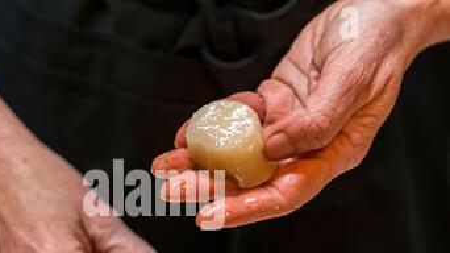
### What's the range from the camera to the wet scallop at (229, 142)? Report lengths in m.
0.724 m

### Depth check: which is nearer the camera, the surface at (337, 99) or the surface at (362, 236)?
the surface at (337, 99)

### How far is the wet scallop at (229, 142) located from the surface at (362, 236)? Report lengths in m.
0.274 m

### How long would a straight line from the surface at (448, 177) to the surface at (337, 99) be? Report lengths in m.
0.304 m

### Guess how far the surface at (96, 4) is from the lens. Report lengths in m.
0.896 m

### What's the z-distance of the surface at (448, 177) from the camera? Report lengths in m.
0.992 m

